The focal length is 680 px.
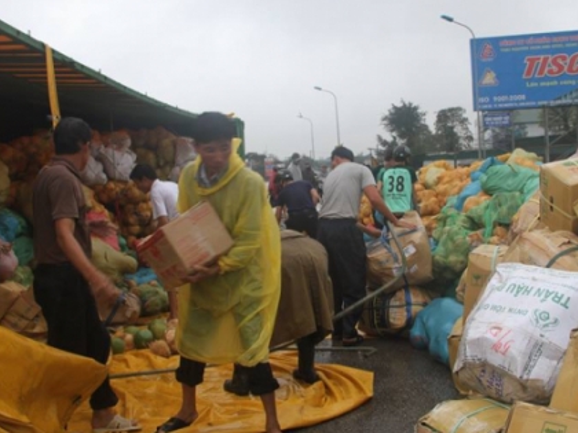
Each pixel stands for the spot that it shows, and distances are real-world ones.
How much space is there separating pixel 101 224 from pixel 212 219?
12.3 ft

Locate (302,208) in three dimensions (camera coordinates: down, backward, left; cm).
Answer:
(-9, -714, -14)

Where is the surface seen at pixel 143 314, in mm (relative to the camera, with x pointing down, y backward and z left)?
(947, -6651, 1404)

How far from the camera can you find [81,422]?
13.1 ft

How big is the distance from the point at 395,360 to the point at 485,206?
89.3 inches

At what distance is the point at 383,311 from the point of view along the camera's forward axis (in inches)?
233

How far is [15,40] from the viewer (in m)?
4.25

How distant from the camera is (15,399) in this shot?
297 cm

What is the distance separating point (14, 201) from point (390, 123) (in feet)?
192

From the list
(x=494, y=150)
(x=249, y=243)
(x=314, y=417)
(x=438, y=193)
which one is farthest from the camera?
(x=494, y=150)

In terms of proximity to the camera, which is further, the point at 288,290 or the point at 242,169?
the point at 288,290

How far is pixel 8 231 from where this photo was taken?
6028mm

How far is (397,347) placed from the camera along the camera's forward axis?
5697 mm

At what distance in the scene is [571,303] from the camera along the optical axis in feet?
8.78

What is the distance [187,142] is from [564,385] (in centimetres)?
743

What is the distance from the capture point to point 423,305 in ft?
19.0

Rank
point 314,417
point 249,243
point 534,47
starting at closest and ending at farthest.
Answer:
1. point 249,243
2. point 314,417
3. point 534,47

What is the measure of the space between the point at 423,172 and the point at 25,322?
9756mm

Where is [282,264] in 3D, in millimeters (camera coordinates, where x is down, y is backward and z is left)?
(302, -4253, 38)

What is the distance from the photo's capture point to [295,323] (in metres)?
4.22

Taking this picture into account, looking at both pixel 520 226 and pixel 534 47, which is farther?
pixel 534 47

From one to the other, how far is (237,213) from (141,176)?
295cm

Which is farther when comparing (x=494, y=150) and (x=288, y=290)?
(x=494, y=150)
